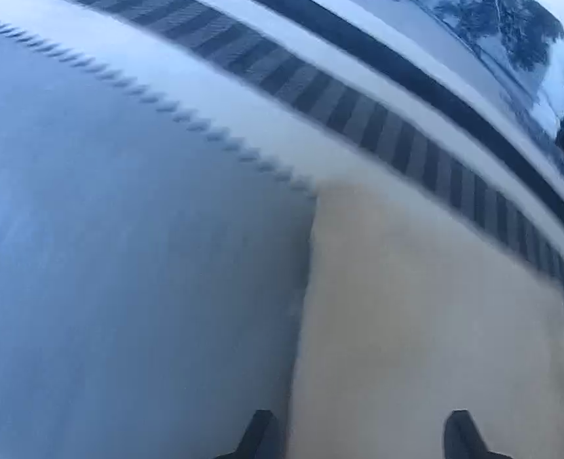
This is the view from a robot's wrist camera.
The image puts the bed at [41, 242] at a depth of 18.2 centimetres.
The distance from the camera to the beige garment at [428, 374] comes out to 19.2 centimetres.
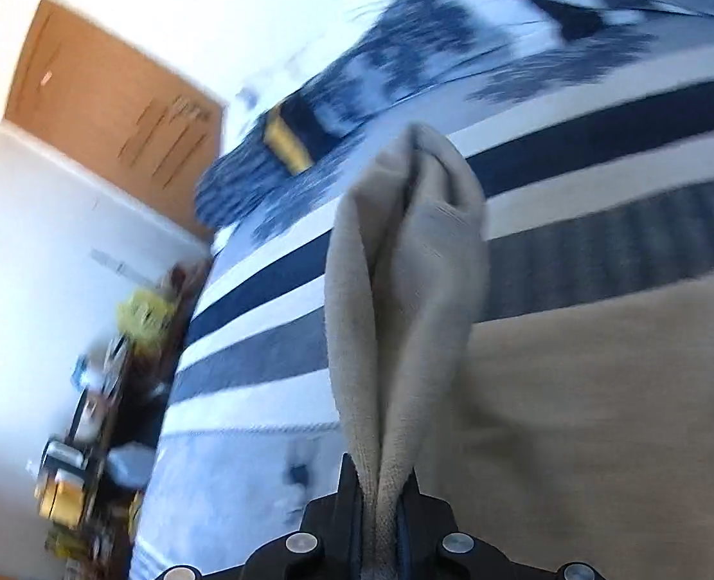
The image puts the cloth at [603, 406] at a depth of 20.5 centimetres.
The distance from the camera to the blanket at [667, 131] comes out to 27.1 centimetres.
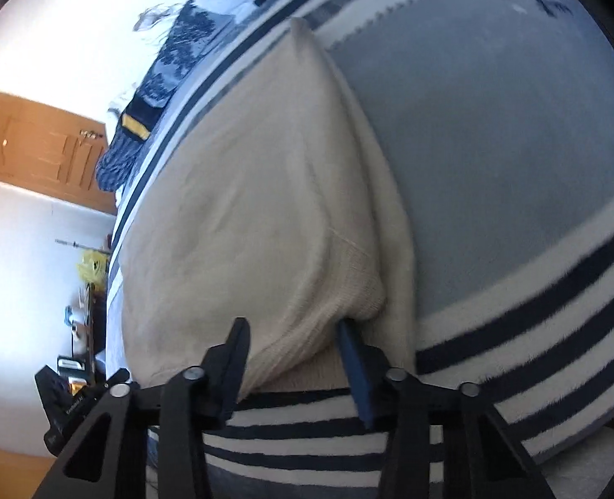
The image puts the spot at [107, 259] at a depth of 139.3 centimetres.
The distance from the camera to the cluttered side table at [90, 324] comes out to 113.2 centimetres.
